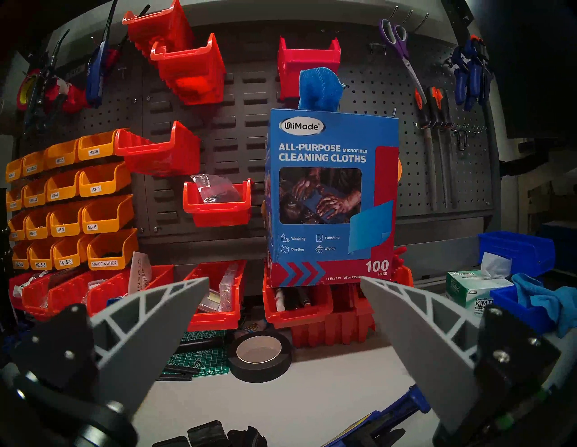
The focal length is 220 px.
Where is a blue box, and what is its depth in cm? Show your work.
Position in the image: (331, 165)
Opposite edges: (329, 283), (332, 112)
Apparent span = √((332 − 329)² + (283 − 112)²) = 171 px
True span ≈ 23.2 cm
Distance = focal length × true span ÷ apparent span = 220 × 23.2 ÷ 171 = 29.8 cm
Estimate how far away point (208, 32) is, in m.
0.451
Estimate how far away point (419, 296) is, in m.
0.078
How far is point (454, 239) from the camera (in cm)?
49.9
